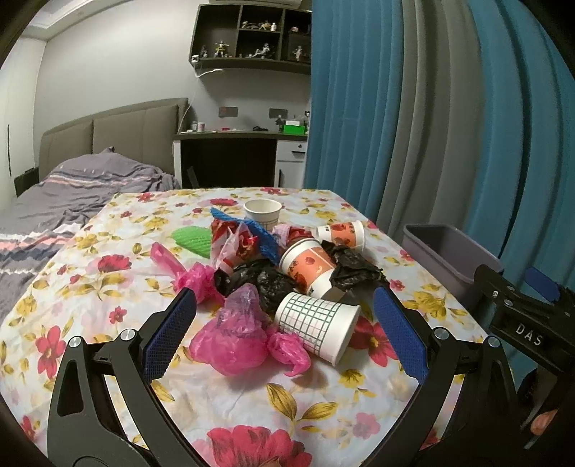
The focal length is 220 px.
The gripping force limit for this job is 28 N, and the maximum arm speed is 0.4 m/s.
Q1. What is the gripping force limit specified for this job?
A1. The gripping force limit is 28 N.

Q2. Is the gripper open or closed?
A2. The gripper is open.

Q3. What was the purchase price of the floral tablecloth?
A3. The price of the tablecloth cannot be determined from the photo.

Q4. Please determine how far apart the upright white cup located at x=262, y=214 and point x=213, y=144 are. Tell me briefly.
A4. Best guess: 143.4 cm.

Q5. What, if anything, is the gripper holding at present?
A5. Nothing

